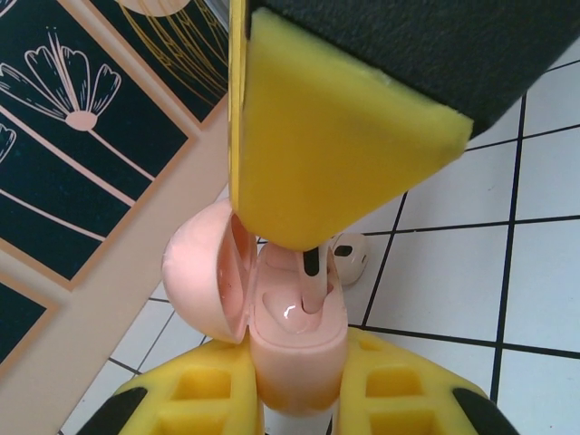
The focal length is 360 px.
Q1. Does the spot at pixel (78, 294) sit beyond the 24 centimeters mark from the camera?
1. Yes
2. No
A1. 1

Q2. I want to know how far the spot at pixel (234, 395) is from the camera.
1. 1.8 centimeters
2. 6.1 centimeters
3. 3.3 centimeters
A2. 2

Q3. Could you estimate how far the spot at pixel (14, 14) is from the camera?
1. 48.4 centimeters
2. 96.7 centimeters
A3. 1

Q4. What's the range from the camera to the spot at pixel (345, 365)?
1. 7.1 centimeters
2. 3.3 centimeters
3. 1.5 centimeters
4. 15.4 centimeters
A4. 1

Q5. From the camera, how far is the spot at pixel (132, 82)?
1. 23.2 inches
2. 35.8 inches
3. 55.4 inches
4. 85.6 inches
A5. 1

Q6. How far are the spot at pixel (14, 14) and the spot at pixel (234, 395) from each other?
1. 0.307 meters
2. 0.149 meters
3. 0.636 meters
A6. 3

